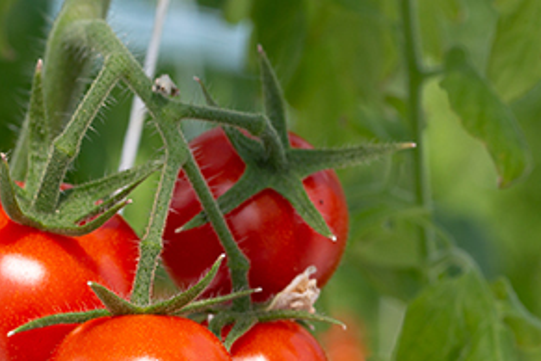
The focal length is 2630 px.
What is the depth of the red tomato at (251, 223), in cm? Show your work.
Edge pixels: (167, 215), (349, 215)
Real size ≈ 3.2 cm
Apparent size = 349 - 167 = 182 px
Distance from the camera = focal length · real size / apparent size = 2630 · 3.2 / 182 = 46.2 cm
